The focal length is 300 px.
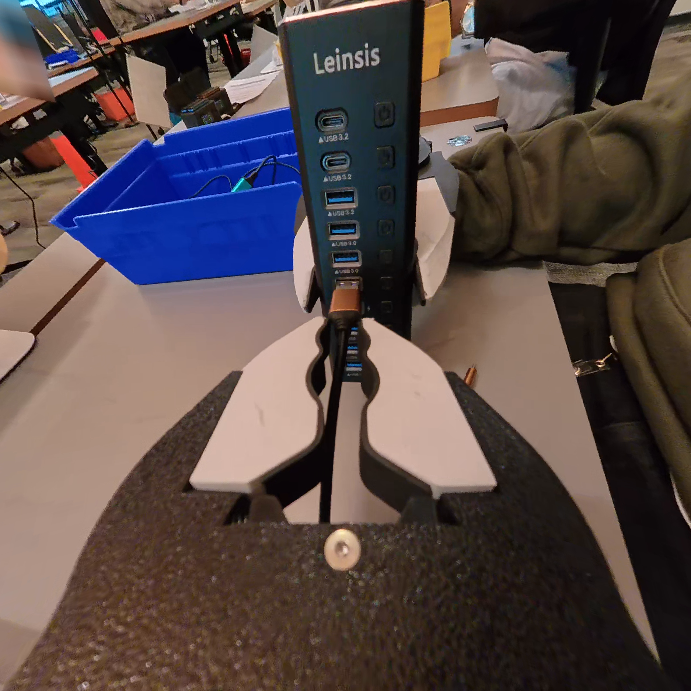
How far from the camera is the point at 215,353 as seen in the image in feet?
0.978

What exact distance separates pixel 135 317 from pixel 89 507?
0.701ft

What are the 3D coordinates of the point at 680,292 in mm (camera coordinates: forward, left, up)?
(197, -221, 35)

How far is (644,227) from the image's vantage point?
0.824 ft

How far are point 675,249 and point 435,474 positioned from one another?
0.289 meters

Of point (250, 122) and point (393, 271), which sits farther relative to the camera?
point (250, 122)

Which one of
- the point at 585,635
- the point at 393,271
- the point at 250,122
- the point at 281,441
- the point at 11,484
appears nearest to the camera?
the point at 585,635

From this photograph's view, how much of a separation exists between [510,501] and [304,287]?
0.135 metres

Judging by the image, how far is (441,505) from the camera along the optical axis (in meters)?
0.061

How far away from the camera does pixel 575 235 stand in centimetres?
26.7

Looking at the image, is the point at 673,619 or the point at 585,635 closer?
the point at 585,635

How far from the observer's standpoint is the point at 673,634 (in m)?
0.151

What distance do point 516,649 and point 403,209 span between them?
13.3 centimetres

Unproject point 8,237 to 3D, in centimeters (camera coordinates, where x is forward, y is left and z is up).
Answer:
(248.9, 282.6, 90.8)

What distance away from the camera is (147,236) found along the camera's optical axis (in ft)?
1.049

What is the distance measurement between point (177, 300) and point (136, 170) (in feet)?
0.698

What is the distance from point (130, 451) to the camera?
250 millimetres

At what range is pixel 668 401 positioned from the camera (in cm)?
18.6

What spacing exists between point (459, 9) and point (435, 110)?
42.5 cm

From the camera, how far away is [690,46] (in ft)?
7.220

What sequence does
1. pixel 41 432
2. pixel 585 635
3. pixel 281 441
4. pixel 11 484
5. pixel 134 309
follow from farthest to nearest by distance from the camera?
pixel 134 309 → pixel 41 432 → pixel 11 484 → pixel 281 441 → pixel 585 635

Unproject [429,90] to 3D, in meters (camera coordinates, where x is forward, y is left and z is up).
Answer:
(0.574, -0.163, 0.492)

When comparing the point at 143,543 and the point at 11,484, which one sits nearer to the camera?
the point at 143,543
